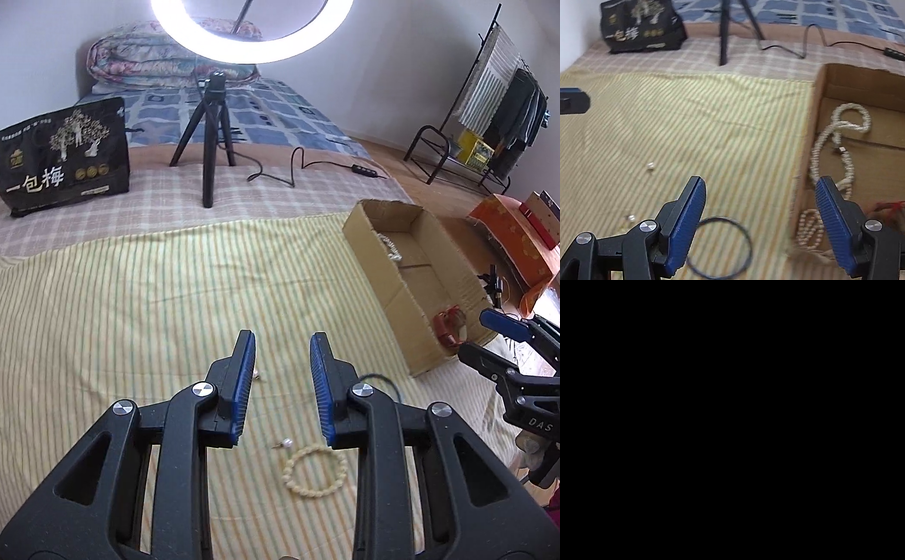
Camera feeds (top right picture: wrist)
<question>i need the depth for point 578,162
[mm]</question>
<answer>I'd say 304 millimeters.</answer>
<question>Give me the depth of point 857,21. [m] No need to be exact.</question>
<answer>0.57 meters, roughly.</answer>
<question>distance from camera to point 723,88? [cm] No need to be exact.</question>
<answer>Roughly 37 centimeters.</answer>
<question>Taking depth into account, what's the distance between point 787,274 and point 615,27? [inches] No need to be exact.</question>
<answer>24 inches</answer>
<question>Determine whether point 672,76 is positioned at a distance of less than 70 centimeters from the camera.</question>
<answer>yes</answer>
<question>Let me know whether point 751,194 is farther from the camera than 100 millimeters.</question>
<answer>yes</answer>
